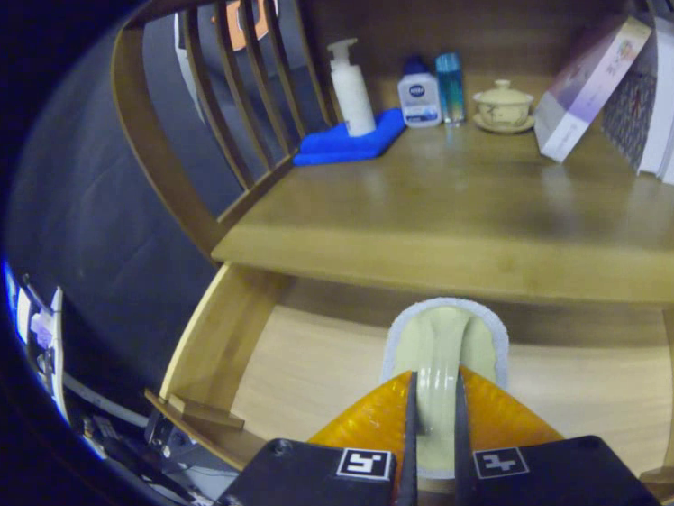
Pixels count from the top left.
| the white pump bottle at 350,88 z distance from camera | 14.1 in. |
| the folded blue cloth at 349,143 depth value | 14.5 in. |
| viewer distance to the saucer at 504,129 | 12.1 in. |
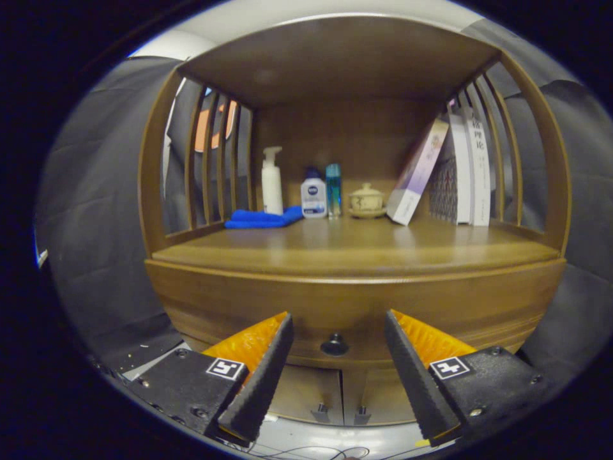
| the wooden cabinet at 352,299 z distance from camera | 6.0 in. |
| the solid wooden panel at 346,138 depth value | 18.1 in. |
| viewer distance to point 227,117 | 15.2 in. |
